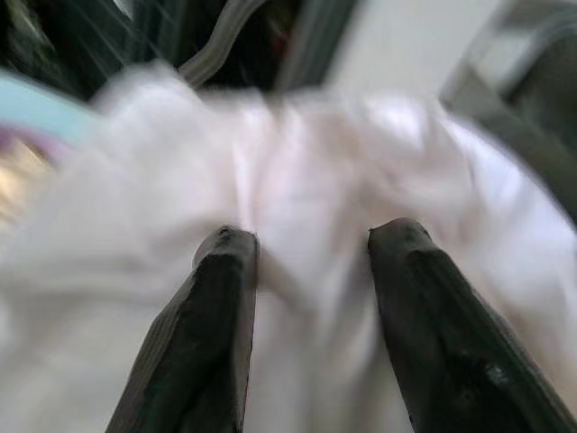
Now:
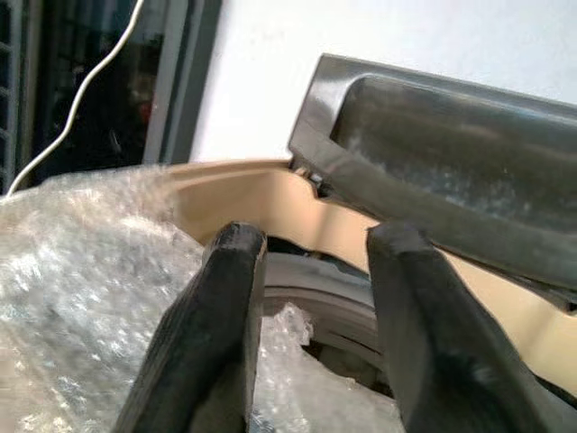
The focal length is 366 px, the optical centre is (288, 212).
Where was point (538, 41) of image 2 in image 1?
out of view
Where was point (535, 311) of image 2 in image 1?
out of view
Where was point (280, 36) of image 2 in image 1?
out of view
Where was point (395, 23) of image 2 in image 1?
out of view
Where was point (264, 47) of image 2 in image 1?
out of view
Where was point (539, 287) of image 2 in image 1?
out of view
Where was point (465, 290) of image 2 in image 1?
on the gripper
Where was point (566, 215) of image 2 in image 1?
out of view
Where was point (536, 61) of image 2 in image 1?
out of view
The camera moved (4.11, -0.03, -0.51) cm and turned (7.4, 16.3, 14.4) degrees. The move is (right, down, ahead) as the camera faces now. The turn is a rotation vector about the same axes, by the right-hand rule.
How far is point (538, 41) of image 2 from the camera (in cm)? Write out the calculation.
Same point in image 1: out of view, so can't triangulate
Estimated depth ≈ 49.0 cm
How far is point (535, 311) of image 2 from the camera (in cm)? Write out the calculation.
Same point in image 1: out of view, so can't triangulate
Estimated depth ≈ 33.9 cm
